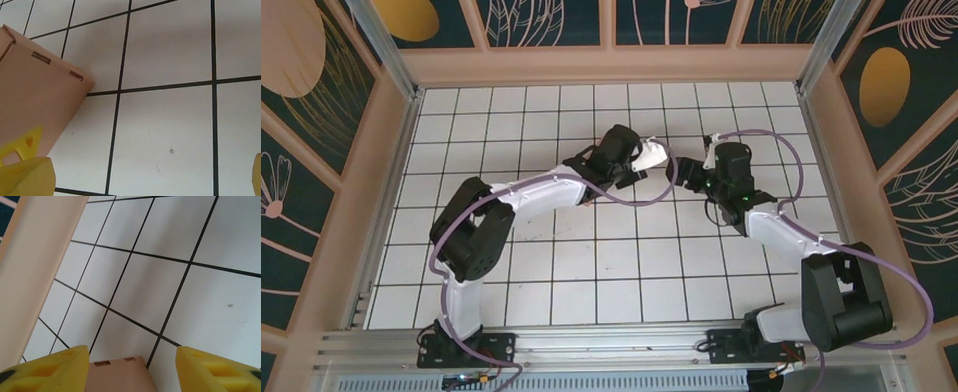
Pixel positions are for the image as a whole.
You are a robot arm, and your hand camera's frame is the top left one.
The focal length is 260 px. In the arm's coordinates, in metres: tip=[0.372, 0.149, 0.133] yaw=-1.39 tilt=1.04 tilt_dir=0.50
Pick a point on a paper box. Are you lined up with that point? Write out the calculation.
Paper box: pixel (10, 94)
Spot straight below the gripper: (230, 190)
Offset right in the image ≈ -0.153 m
Offset up in the image ≈ 0.076 m
Image right, in the arm's axes = (cos(yaw), sin(yaw)) = (cos(-1.39), sin(-1.39)) = (0.180, -0.984)
Image up, in the arm's axes = (-sin(yaw), cos(yaw)) = (0.984, 0.180)
Move = offset right * image right + offset up * image up = -0.153 * (0.180, -0.984) + 0.076 * (0.984, 0.180) = (0.047, 0.164) m
Target = tip + move = (0.372, 0.149) + (0.047, 0.164) = (0.419, 0.313) m
Distance to move = sqrt(0.047^2 + 0.164^2) = 0.171 m
Lined up (within 0.02 m)? 0.171 >= 0.02, so no
